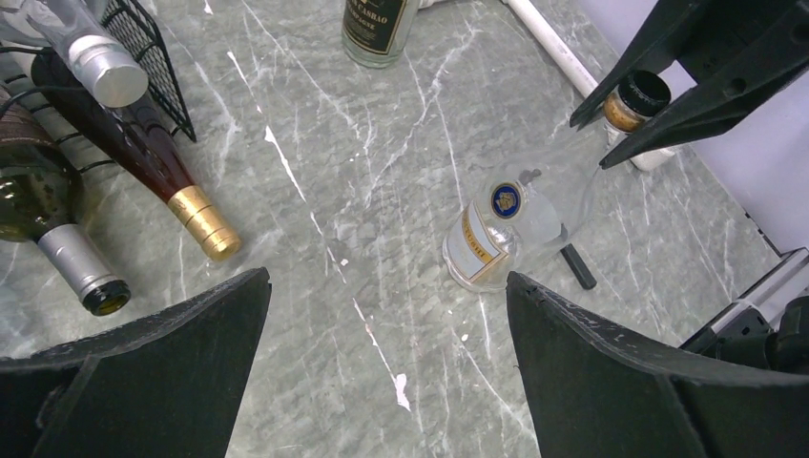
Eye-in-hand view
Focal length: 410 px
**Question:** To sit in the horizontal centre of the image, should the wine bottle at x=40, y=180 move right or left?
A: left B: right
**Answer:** B: right

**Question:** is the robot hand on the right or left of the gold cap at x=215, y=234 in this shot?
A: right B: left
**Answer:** A: right

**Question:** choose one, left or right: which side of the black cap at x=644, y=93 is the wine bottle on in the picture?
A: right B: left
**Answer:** B: left

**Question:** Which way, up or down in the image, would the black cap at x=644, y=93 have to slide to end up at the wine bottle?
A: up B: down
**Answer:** B: down

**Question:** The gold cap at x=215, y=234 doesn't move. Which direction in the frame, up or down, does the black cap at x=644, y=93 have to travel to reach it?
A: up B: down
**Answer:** B: down

